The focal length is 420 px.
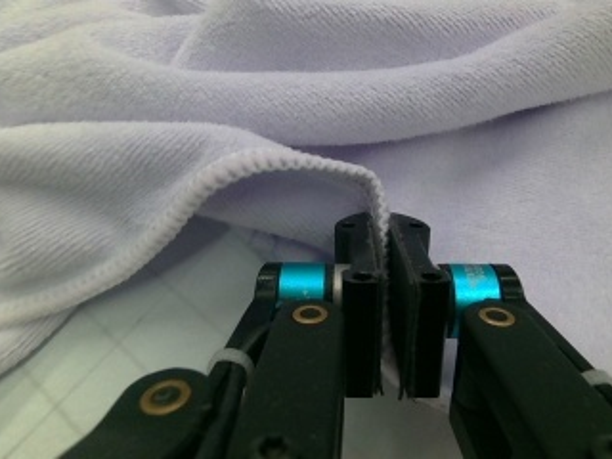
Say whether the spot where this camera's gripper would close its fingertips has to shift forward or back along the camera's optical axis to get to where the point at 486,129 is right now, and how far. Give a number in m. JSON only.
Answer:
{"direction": "forward", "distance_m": 0.023}

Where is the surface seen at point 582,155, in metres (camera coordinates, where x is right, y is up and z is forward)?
(0.090, 0.024, 0.128)

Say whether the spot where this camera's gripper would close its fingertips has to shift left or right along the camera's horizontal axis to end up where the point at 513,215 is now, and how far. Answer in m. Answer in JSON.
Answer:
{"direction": "right", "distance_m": 0.045}

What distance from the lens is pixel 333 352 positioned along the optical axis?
6.1cm

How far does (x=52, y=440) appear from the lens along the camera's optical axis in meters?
0.105

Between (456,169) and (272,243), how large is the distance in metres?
0.066

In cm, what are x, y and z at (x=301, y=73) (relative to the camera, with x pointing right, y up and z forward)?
(-0.1, 3.8, 10.2)

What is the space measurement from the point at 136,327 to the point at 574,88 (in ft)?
0.490

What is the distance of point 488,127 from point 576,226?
4.3 centimetres

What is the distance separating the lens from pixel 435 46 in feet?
0.386

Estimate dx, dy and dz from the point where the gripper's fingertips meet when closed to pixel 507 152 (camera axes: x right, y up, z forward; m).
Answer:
(0.048, 0.033, 0.019)

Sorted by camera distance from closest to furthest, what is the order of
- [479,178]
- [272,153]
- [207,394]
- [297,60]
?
[207,394], [272,153], [297,60], [479,178]

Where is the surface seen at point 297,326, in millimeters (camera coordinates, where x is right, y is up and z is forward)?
(-1, -16, 68)

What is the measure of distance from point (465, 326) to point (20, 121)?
113 millimetres

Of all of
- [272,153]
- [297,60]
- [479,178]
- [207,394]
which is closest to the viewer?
[207,394]

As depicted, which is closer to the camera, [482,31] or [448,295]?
[448,295]

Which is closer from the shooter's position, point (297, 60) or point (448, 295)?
point (448, 295)

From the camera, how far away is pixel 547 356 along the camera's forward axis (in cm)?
5.8

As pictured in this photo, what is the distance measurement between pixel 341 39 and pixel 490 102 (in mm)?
48

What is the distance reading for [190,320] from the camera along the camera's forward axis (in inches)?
4.03

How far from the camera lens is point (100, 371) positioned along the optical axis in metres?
0.112

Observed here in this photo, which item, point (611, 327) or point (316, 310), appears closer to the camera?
point (316, 310)

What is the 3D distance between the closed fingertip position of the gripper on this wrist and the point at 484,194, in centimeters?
4.5

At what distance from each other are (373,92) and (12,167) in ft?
0.276

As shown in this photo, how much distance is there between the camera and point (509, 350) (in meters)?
0.060

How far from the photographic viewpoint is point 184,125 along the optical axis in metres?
0.094

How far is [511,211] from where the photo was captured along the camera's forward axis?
0.122m
